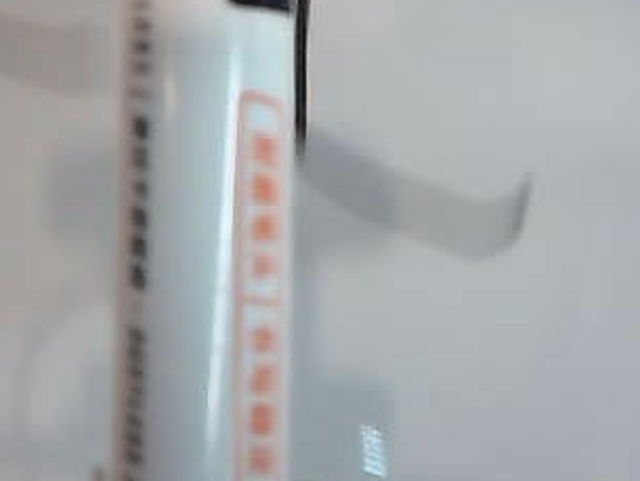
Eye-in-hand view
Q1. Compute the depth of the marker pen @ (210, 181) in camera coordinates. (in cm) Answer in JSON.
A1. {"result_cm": 8.0}

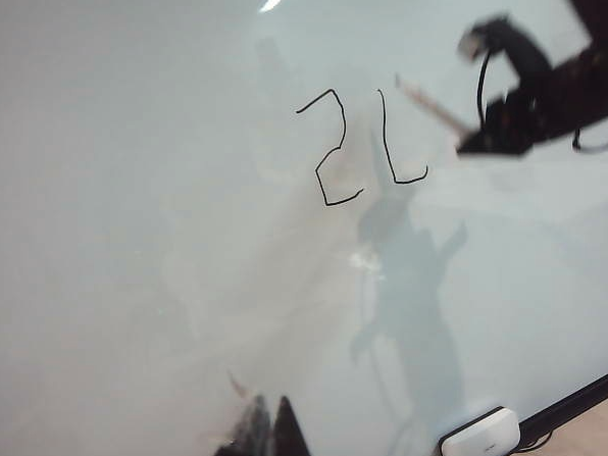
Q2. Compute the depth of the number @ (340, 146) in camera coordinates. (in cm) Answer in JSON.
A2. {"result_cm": 57.6}

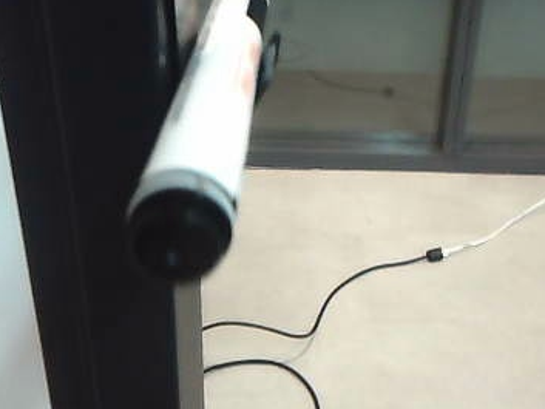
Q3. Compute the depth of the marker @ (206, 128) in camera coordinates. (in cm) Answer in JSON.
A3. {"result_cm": 11.9}

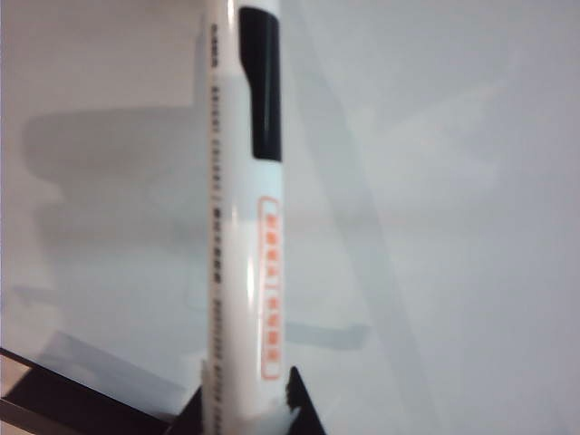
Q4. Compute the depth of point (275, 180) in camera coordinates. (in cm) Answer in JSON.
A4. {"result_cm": 8.9}

